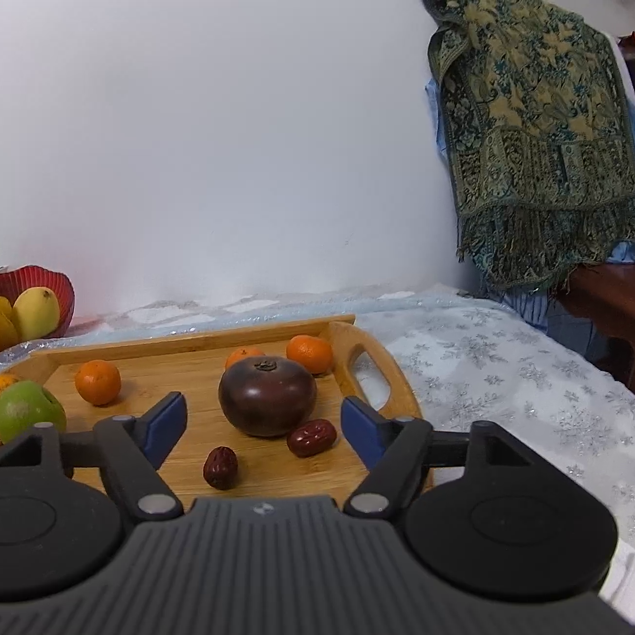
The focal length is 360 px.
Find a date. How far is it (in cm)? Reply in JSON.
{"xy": [220, 466], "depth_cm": 19.2}
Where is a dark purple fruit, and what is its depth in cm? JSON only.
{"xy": [266, 394], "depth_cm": 22.0}
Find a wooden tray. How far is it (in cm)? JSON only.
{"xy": [395, 385], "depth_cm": 22.5}
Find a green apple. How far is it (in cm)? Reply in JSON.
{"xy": [24, 409], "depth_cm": 20.2}
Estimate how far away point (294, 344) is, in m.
0.304
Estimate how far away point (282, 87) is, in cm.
56.7
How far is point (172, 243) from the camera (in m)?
0.659
